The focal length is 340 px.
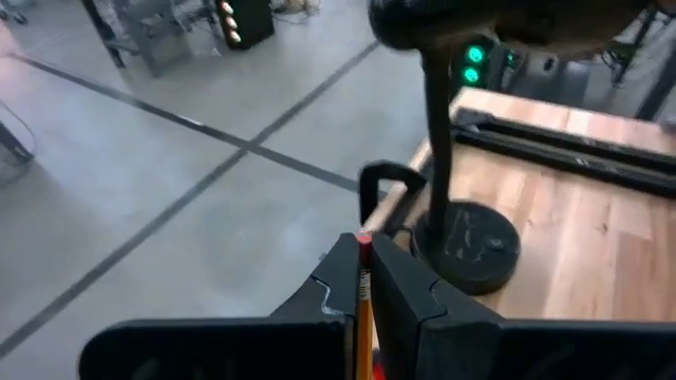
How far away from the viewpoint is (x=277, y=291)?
1395mm

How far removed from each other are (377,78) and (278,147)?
103.0cm

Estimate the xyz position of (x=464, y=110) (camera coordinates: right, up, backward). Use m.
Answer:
(0.221, 0.148, -0.608)

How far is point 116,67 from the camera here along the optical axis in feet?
10.638

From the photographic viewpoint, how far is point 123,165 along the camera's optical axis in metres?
2.139

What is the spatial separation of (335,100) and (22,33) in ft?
14.717

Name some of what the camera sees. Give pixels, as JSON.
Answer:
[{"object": "orange pencil", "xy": [361, 306]}]

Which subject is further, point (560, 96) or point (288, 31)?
point (288, 31)

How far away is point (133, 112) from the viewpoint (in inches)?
102.91

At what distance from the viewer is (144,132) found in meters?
2.391

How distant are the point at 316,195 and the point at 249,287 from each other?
1.889ft

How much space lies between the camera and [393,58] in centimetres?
283.2

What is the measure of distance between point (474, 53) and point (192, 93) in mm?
2116

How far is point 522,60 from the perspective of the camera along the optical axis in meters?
2.144

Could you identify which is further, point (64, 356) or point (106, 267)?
point (106, 267)

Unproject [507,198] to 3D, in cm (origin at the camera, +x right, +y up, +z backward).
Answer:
(23.8, -0.8, -48.4)

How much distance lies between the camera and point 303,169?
76.17 inches

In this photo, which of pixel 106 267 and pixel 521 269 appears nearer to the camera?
pixel 521 269
